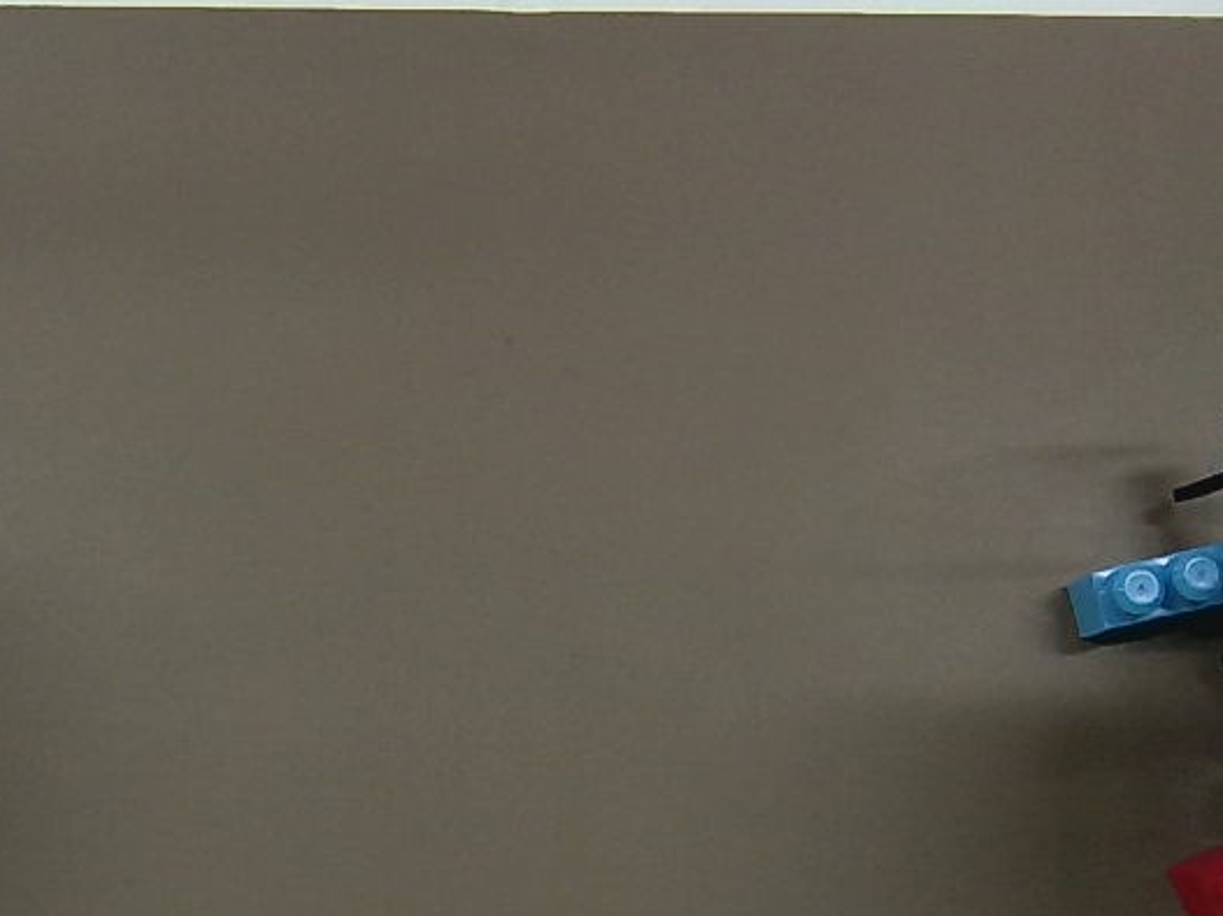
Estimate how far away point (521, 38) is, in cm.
89.7
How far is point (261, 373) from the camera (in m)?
0.877
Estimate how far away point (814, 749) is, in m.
0.851
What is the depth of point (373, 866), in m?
0.849
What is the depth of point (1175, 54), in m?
0.896
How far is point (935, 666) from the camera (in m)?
0.856
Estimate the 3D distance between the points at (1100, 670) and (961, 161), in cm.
29.4
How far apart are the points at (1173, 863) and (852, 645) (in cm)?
20.4
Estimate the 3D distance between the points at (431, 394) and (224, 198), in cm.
16.1
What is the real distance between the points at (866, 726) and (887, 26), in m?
0.395
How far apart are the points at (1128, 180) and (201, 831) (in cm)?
62.4
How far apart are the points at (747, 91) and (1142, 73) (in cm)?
22.2
